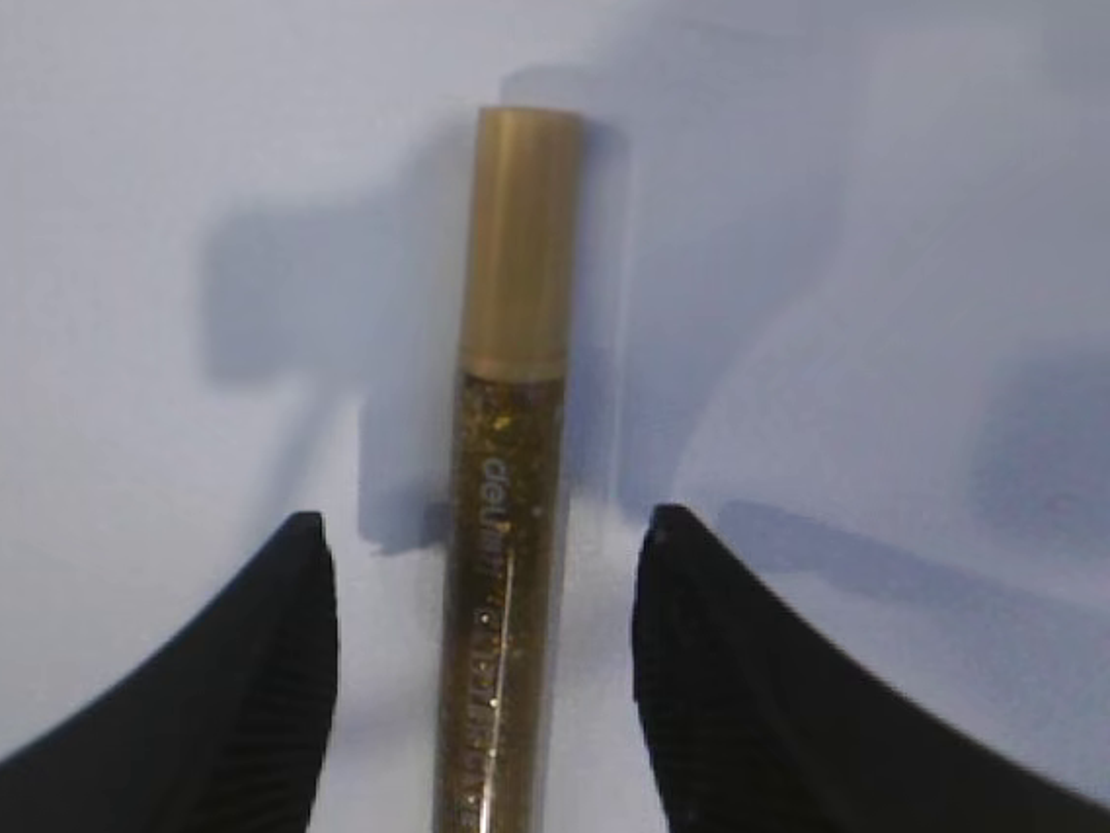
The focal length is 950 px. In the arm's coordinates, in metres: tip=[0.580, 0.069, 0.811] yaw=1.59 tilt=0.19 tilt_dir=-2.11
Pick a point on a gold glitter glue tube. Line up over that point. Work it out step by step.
Gold glitter glue tube: at (517, 293)
Where the gripper would land: (480, 536)
Error right in the picture ≈ 0.005 m
Error up in the picture ≈ 0.031 m
Picture right, in the arm's axes = (cos(yaw), sin(yaw)) = (cos(1.59), sin(1.59)) = (-0.019, 1.000)
Picture up, in the arm's axes = (-sin(yaw), cos(yaw)) = (-1.000, -0.019)
Move = error right × picture right + error up × picture up = 0.005 × (-0.019, 1.000) + 0.031 × (-1.000, -0.019) = (-0.031, 0.004) m
New position = tip + move = (0.580, 0.069) + (-0.031, 0.004) = (0.549, 0.073) m
Length of the move = √((-0.031)² + 0.004²) = 0.031 m
Lined up before the move (within 0.02 m)? 0.031 ≥ 0.02, so no
